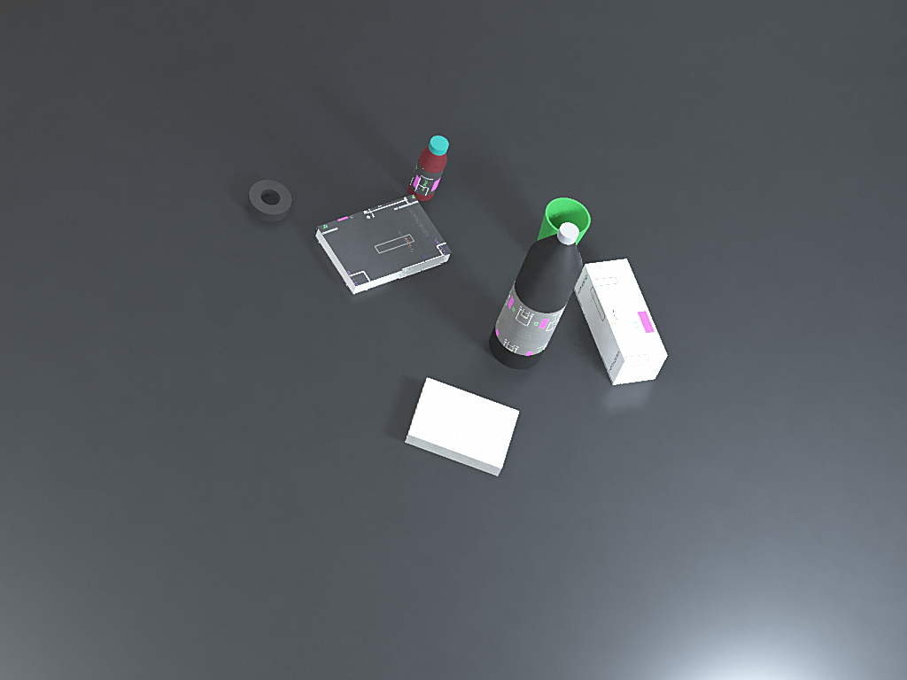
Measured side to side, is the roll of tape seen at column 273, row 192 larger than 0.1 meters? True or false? False
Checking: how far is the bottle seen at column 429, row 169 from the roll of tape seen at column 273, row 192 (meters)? 0.25 meters
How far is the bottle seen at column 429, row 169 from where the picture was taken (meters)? 5.21 meters
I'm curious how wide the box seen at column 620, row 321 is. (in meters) 0.10 meters
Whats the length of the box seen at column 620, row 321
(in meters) 0.20 meters
